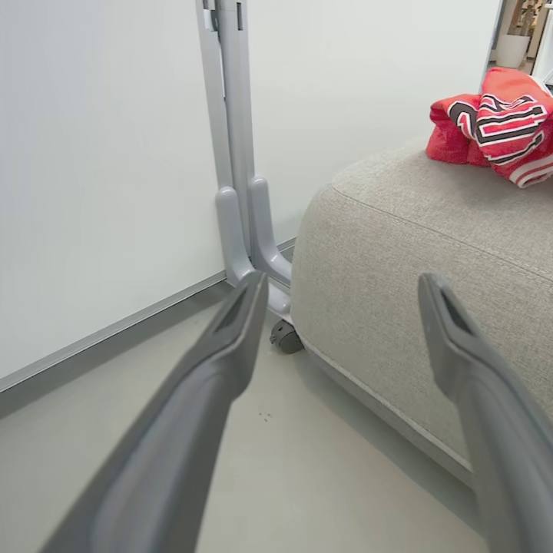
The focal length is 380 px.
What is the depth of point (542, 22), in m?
3.73
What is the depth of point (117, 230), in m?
0.51
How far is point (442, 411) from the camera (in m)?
0.37
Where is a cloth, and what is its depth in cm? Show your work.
Position in the image: (511, 129)
Edge pixels: (520, 186), (550, 94)
Span in the image = √((550 − 520)² + (186 − 94)²) = 97 px
True span ≈ 8.3 cm
Depth = focal length × true span ÷ span in the image = 380 × 8.3 ÷ 97 = 32.5 cm
